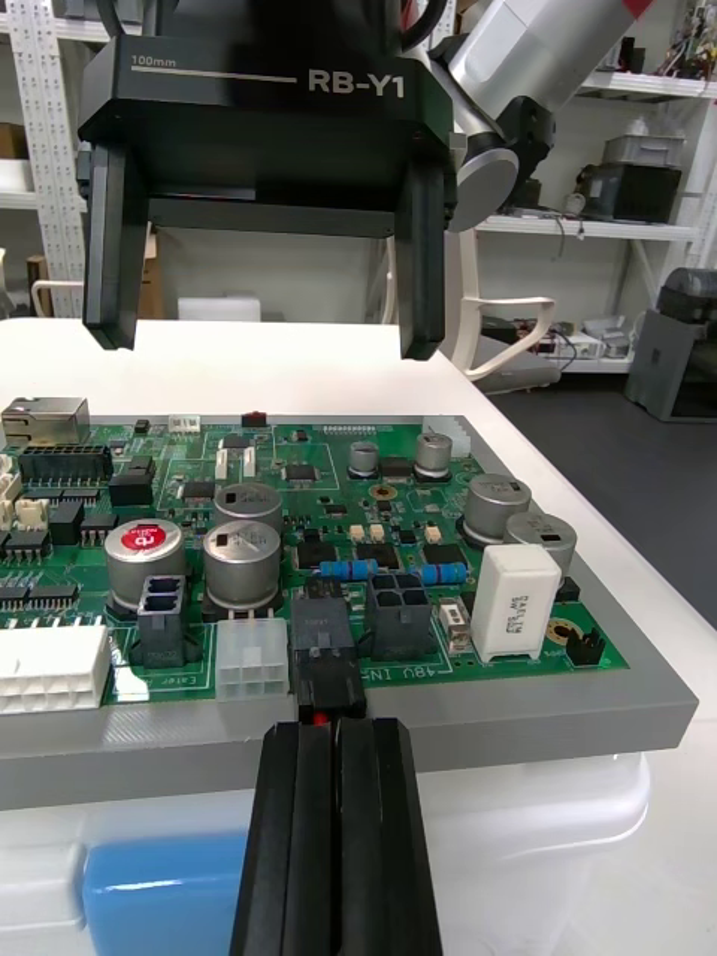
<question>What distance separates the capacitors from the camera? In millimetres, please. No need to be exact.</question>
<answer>133</answer>
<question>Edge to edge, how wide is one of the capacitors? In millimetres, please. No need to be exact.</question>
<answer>17</answer>
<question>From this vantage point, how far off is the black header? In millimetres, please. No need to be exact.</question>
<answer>122</answer>
